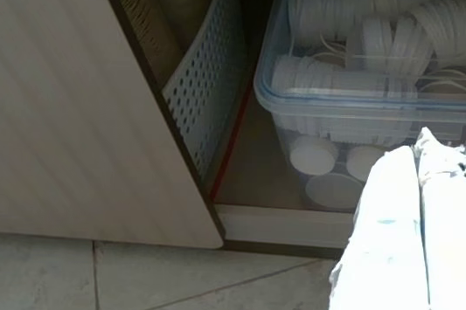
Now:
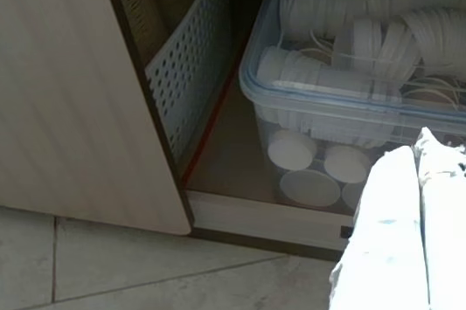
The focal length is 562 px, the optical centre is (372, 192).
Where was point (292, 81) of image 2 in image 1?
[307, 87]
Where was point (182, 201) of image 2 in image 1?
[211, 215]
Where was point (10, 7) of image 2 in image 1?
[28, 44]
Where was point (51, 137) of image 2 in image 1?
[80, 165]
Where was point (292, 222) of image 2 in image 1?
[321, 226]
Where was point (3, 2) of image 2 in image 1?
[21, 40]
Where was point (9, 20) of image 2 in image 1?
[28, 57]
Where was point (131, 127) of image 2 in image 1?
[155, 148]
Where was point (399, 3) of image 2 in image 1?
out of view
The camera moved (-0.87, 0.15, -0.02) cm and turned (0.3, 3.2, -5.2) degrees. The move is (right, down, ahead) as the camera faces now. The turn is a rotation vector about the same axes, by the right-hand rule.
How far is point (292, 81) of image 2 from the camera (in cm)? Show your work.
Same point in image 1: (307, 87)
Lens distortion: small
Without the rotation = (307, 87) rotated by (-0.3, -3.2, 5.2) degrees = (285, 82)
Disparity in x = 285 − 292 = -7 px, too small to triangulate
Depth ≈ 59.7 cm
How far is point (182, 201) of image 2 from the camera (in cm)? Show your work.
Same point in image 1: (211, 215)
Lens distortion: small
Without the rotation = (211, 215) rotated by (-0.3, -3.2, 5.2) degrees = (175, 202)
Disparity in x = 175 − 182 = -7 px, too small to triangulate
Depth ≈ 69.7 cm
